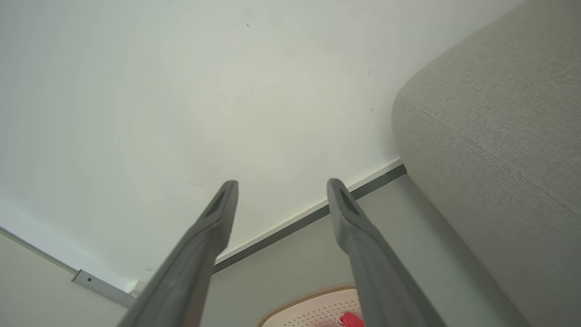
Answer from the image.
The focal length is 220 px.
Operator: The point at (x=199, y=12) or the point at (x=83, y=152), which one's closer?
Robot: The point at (x=199, y=12).
Operator: For this image, determine the depth of the point at (x=169, y=220).
Robot: 75.0 centimetres.
Operator: Ranking the point at (x=499, y=240) and the point at (x=75, y=110) by distance from the camera, which comes out farther?
Robot: The point at (x=75, y=110).
Operator: Range to the point at (x=229, y=133)?
Robot: 60.5 centimetres.
Operator: How far do you reckon the point at (x=162, y=92) is from the point at (x=169, y=220)?
Robot: 43.2 centimetres.
Operator: Depth of the point at (x=162, y=92) from the viewer?
Robot: 54.2 centimetres.
Operator: How distant is the point at (x=83, y=152) from the point at (x=75, y=110)?
Robot: 12.5 centimetres.
